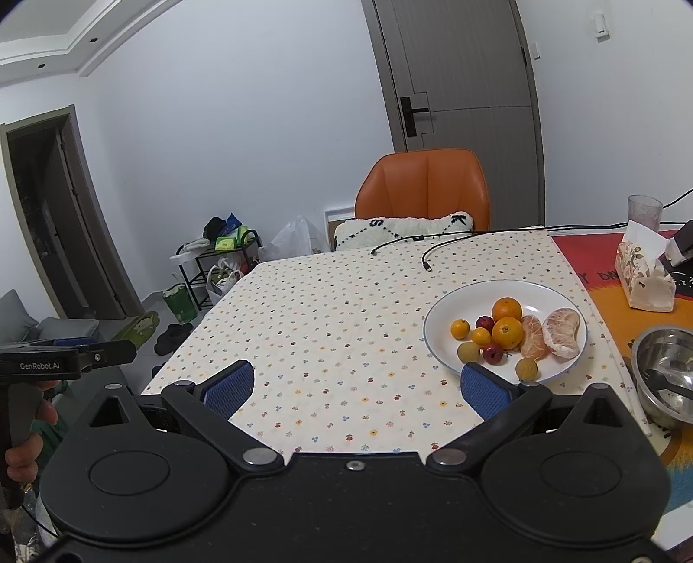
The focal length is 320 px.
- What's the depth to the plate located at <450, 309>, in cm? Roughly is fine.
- 43cm
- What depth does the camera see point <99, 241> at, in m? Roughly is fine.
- 2.16m
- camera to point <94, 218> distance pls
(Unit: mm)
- 2062mm
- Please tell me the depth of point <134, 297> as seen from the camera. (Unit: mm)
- 2438mm
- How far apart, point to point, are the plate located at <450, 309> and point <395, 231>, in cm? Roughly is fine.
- 62cm
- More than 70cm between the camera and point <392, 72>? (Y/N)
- Y
